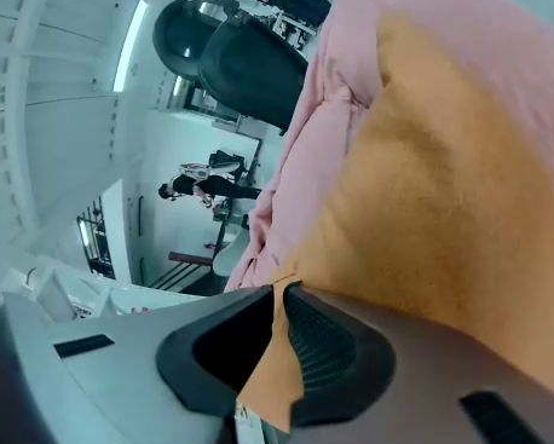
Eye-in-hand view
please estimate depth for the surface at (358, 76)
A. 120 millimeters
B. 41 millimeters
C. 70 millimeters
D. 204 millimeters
A. 120 millimeters
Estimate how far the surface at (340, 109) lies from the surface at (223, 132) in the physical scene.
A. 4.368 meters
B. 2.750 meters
A. 4.368 meters
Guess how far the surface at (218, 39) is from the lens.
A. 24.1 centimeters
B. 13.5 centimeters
A. 24.1 centimeters
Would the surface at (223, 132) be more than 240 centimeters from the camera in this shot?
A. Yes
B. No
A. Yes
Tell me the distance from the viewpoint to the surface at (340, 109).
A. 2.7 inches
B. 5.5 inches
B. 5.5 inches
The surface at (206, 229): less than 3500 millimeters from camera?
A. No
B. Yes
A. No
